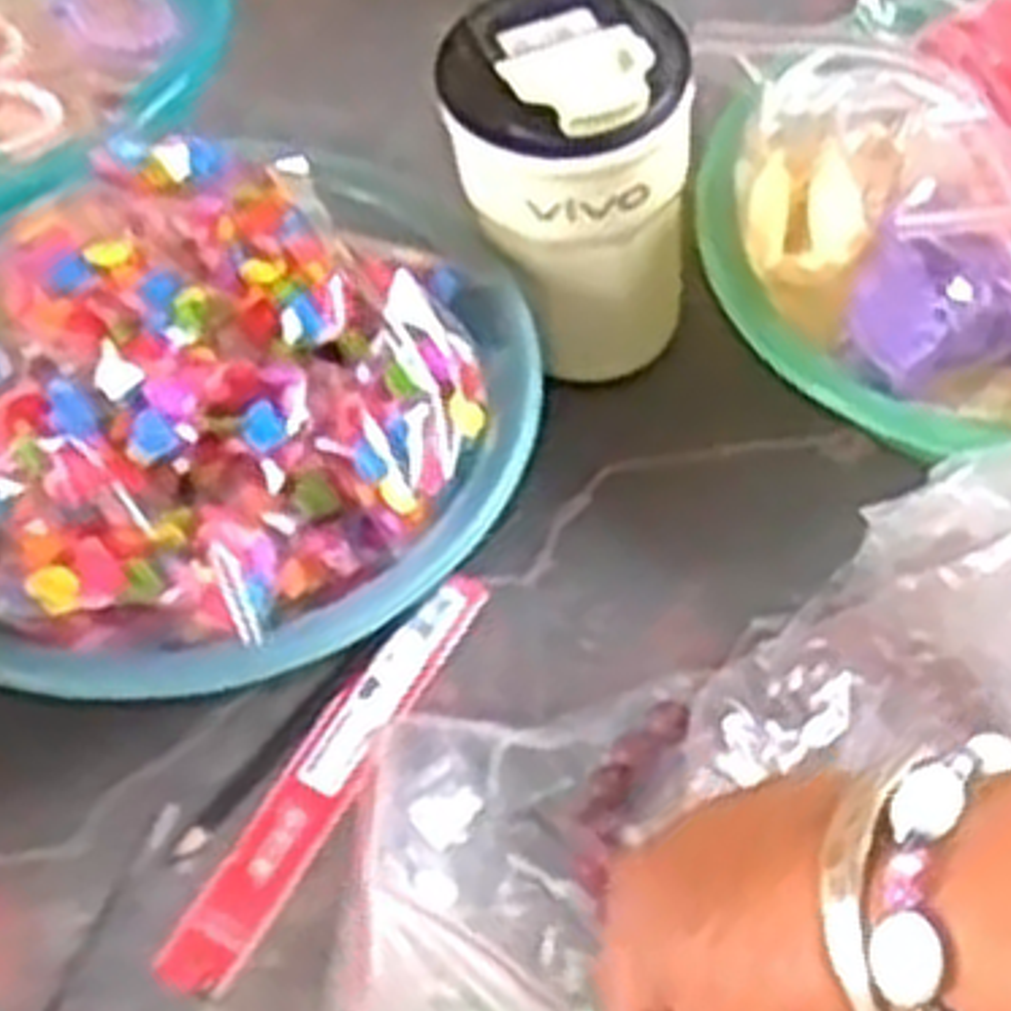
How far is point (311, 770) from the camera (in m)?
0.678
